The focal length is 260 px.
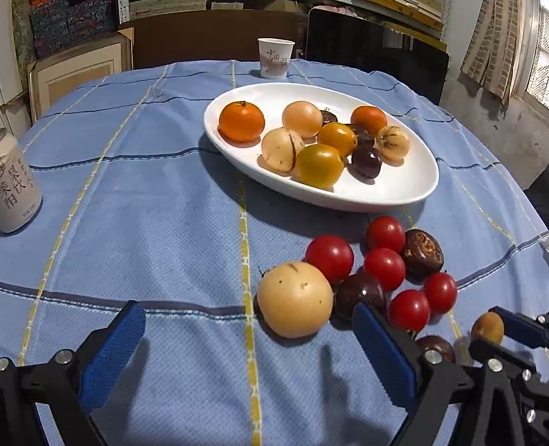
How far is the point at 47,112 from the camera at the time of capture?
12.35 inches

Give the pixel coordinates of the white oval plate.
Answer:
(410, 191)

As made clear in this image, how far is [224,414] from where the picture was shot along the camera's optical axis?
103 mm

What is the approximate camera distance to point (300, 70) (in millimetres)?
532

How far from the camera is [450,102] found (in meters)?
1.330

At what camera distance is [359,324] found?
105mm

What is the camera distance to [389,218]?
6.99 inches

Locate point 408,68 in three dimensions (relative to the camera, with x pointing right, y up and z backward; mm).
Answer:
(838, 932, -1192)

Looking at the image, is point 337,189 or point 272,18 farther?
point 272,18

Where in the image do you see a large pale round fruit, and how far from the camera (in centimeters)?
(295, 299), 12.5 centimeters

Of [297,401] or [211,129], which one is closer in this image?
[297,401]

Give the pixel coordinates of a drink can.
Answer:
(5, 185)

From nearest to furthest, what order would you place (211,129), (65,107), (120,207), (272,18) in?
(120,207), (211,129), (65,107), (272,18)

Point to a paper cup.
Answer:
(275, 58)

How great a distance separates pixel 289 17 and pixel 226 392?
1445 mm

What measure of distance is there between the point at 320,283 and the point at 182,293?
0.083 meters

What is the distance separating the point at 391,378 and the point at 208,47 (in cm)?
137.3

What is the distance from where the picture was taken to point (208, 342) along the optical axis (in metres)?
0.128

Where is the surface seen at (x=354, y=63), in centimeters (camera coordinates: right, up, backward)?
(96.4, 182.0, -242.0)

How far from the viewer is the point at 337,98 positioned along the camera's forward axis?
1.110 feet

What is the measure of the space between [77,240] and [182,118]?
21.0cm
